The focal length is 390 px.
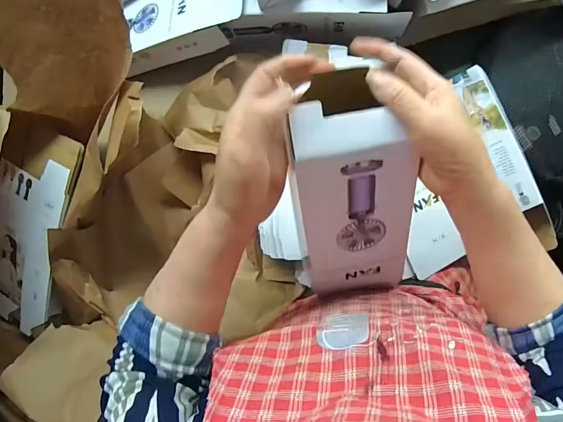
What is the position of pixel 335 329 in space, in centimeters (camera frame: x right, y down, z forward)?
(4.2, 10.0, 31.9)

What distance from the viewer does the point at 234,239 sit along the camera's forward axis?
0.277 metres

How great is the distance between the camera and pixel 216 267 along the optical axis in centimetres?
28.7

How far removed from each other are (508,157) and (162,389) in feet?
1.444

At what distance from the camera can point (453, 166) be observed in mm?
258

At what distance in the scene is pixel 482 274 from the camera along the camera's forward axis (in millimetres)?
307

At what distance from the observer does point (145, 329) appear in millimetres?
305

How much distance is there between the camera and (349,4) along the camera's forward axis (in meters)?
0.412

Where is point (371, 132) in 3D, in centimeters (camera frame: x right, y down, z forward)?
(6.1, -5.4, 26.2)

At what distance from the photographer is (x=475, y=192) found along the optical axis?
0.859 feet

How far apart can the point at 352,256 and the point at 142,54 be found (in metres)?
0.391

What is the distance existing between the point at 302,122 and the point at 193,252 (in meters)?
0.127

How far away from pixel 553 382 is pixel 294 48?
440 mm

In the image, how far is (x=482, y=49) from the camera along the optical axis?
508 millimetres

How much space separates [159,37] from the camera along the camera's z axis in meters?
0.464

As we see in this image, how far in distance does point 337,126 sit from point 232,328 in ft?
1.059

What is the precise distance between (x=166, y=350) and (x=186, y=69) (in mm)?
399

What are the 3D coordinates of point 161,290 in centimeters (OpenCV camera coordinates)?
(-10.3, 6.4, 31.3)
